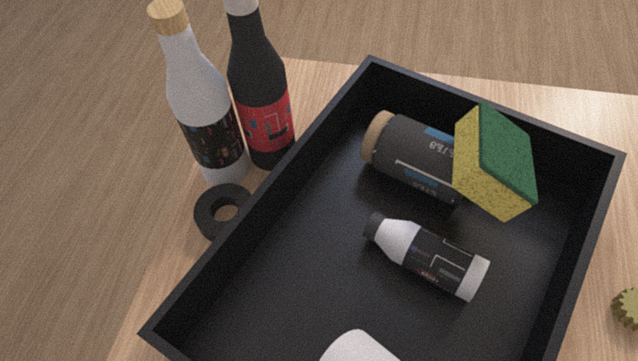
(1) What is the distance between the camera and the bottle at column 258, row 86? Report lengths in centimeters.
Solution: Approx. 43.7 cm.
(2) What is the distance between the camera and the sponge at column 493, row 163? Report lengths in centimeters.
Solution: Approx. 38.9 cm.
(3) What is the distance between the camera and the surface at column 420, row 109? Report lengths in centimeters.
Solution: Approx. 56.1 cm.
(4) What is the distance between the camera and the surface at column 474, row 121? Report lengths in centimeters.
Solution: Approx. 43.9 cm.
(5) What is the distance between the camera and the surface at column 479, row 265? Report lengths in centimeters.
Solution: Approx. 42.5 cm.
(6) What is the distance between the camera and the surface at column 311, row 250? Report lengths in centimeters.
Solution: Approx. 49.1 cm.
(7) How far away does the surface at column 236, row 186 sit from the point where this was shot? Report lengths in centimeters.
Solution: Approx. 52.2 cm.
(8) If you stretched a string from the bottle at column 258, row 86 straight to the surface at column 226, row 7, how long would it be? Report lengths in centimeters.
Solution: Approx. 8.0 cm.
